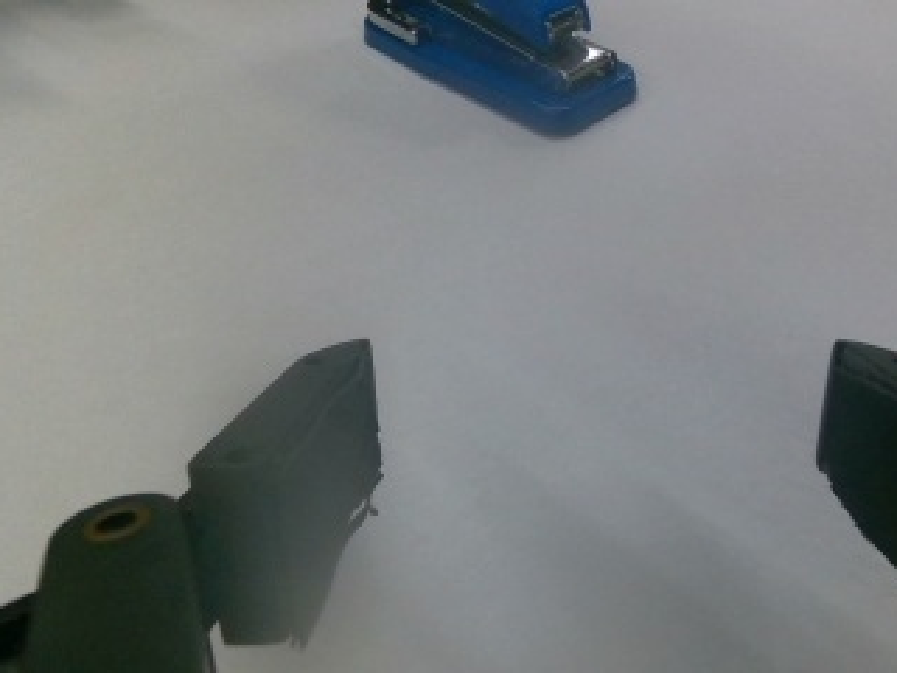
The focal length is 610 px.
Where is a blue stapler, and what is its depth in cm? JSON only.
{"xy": [505, 49], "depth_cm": 23.5}
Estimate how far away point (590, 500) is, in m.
0.14
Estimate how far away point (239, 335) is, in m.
0.17
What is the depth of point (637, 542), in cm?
13.0
